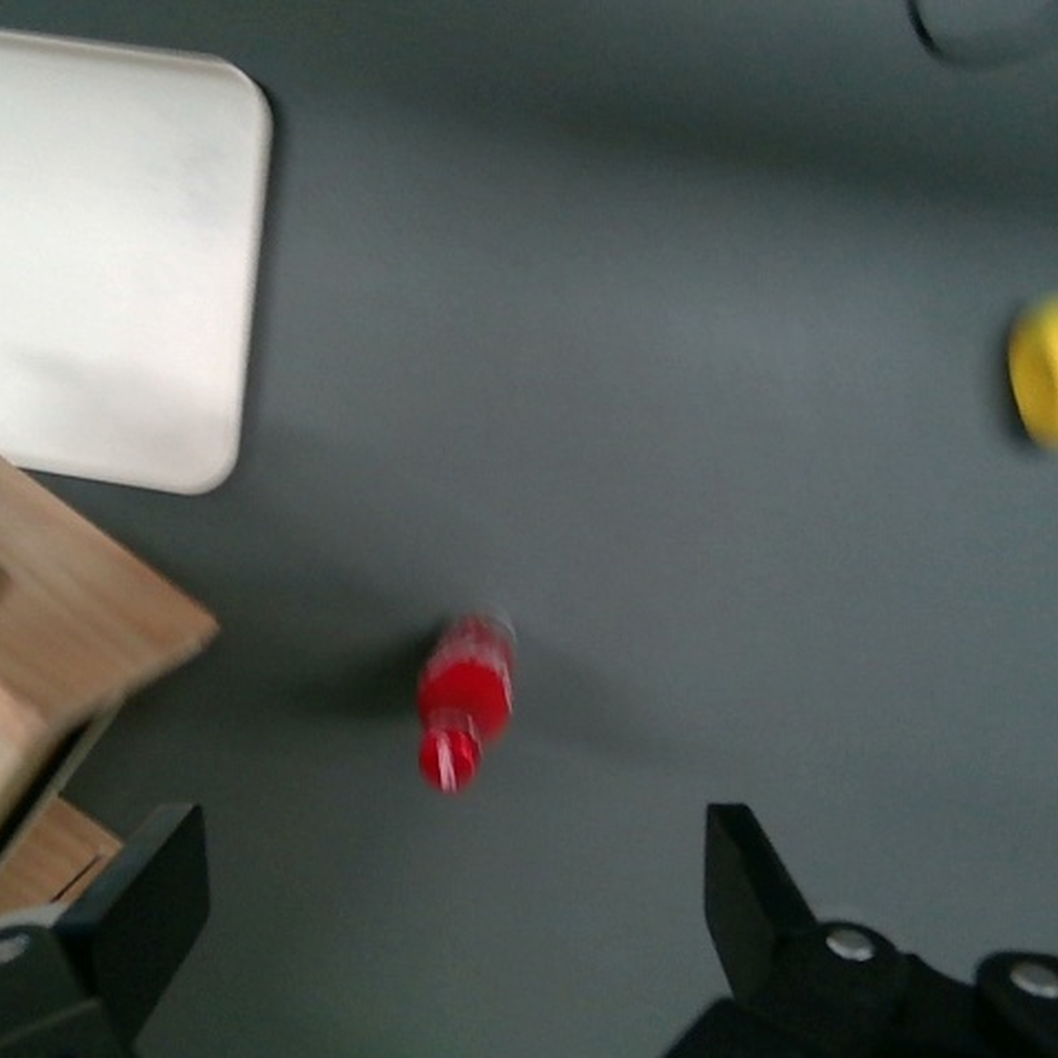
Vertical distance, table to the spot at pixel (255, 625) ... 0.000 m
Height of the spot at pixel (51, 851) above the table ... 0.039 m
